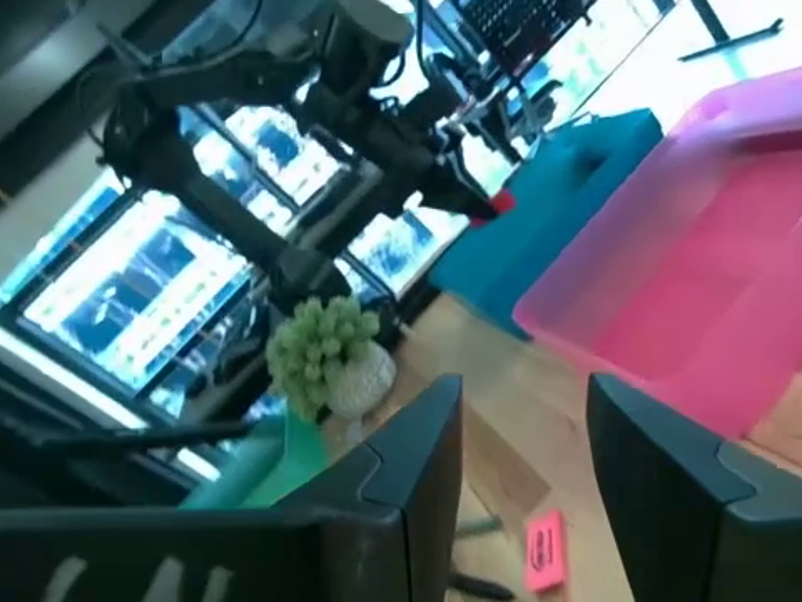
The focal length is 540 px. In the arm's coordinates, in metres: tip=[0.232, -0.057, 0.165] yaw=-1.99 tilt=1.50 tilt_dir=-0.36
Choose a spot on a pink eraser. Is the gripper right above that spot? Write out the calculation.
Pink eraser: pixel (545, 542)
Where the gripper would land: below the image
Gap right in the image ≈ -0.113 m
Gap up in the image ≈ 0.137 m
Image right, in the arm's axes = (cos(yaw), sin(yaw)) = (cos(-1.99), sin(-1.99)) = (-0.407, -0.913)
Image up, in the arm's axes = (-sin(yaw), cos(yaw)) = (0.913, -0.407)
Move = gap right * image right + gap up * image up = -0.113 * (-0.407, -0.913) + 0.137 * (0.913, -0.407) = (0.171, 0.047) m
New position = tip + move = (0.232, -0.057) + (0.171, 0.047) = (0.403, -0.010) m
Length of the move = sqrt(0.171^2 + 0.047^2) = 0.177 m
Lined up (within 0.02 m)? 0.177 >= 0.02, so no
